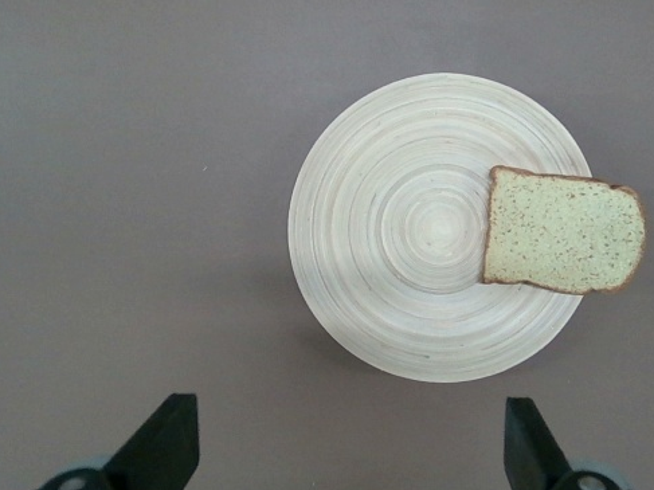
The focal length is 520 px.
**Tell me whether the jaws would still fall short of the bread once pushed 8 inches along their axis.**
yes

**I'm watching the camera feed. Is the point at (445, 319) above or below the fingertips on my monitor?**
above

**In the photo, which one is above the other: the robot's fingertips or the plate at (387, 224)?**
the plate at (387, 224)

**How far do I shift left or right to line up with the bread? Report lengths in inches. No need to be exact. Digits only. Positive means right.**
7

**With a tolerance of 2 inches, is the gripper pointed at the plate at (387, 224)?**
yes

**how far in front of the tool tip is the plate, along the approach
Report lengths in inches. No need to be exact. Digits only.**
14

